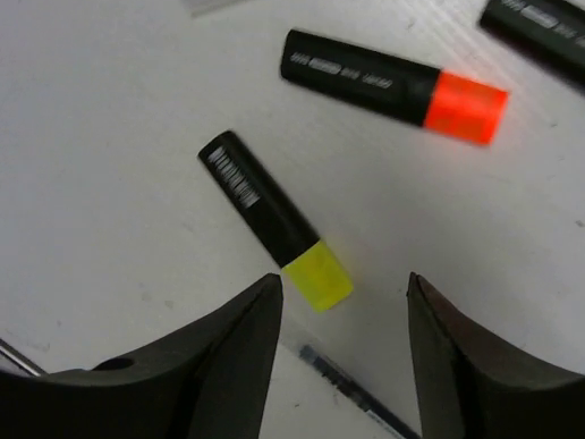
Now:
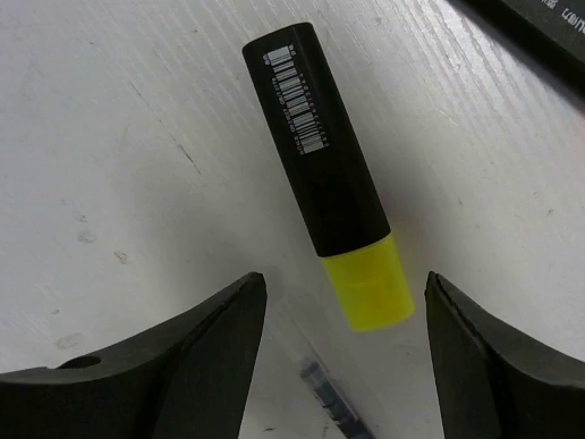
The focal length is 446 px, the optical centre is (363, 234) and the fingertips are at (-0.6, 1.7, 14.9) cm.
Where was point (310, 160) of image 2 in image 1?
[253, 210]
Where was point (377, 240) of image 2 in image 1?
[310, 246]
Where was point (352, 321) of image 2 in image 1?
[313, 305]
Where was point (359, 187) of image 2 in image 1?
[288, 217]
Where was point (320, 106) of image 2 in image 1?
[249, 176]
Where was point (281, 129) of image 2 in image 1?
[231, 197]
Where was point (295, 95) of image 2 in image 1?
[232, 174]
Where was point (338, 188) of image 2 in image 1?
[275, 222]
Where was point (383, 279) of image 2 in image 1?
[325, 271]
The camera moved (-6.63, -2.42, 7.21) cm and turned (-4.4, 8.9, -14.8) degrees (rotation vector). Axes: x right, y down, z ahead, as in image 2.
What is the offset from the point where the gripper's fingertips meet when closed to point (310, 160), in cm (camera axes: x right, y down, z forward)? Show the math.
Match in image 1: (253, 210)
Lens distortion: small
Corrected for the turn = (253, 210) rotated by (4.4, -8.9, 14.8) degrees = (190, 135)
Disparity in x = 190 − 310 = -120 px
Pixels from centre = 190 − 363 = -173 px
Depth = (focal length × move right − pixels from centre × move ahead) ÷ disparity = (446 × (-6.63) − (-173) × 7.21) ÷ (-120) = (-2956.98 − (-1247.33)) ÷ (-120) = -1709.65 ÷ (-120) = 14.2 cm
Right of the camera = (x − centre x) × depth ÷ focal length = (310 − 363) × 14.2 ÷ 446 = -1.7 cm
Down from the camera = (y − centre y) × depth ÷ focal length = (160 − 234) × 14.2 ÷ 446 = -2.4 cm
From the fingertips = (right, down, depth) − fingertips = (-1.7, -2.4, 14.2) − (-0.6, 1.7, 14.9) = (-1.1, -4.1, -0.7) cm
Between the fingers? no
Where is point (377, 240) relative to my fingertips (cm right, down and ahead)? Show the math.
Match in image 1: (310, 246)
Lens distortion: small
Corrected for the turn = (310, 246) rotated by (4.4, -8.9, 14.8) degrees = (242, 188)
Disparity in x = 242 − 377 = -135 px
Pixels from centre = 242 − 363 = -121 px
Depth = (focal length × move right − pixels from centre × move ahead) ÷ disparity = (446 × (-6.63) − (-121) × 7.21) ÷ (-135) = (-2956.98 − (-872.41)) ÷ (-135) = -2084.57 ÷ (-135) = 15.4 cm
Right of the camera = (x − centre x) × depth ÷ focal length = (377 − 363) × 15.4 ÷ 446 = 0.5 cm
Down from the camera = (y − centre y) × depth ÷ focal length = (240 − 234) × 15.4 ÷ 446 = 0.2 cm
From the fingertips = (right, down, depth) − fingertips = (0.5, 0.2, 15.4) − (-0.6, 1.7, 14.9) = (1.1, -1.5, 0.5) cm
Between the fingers? maybe
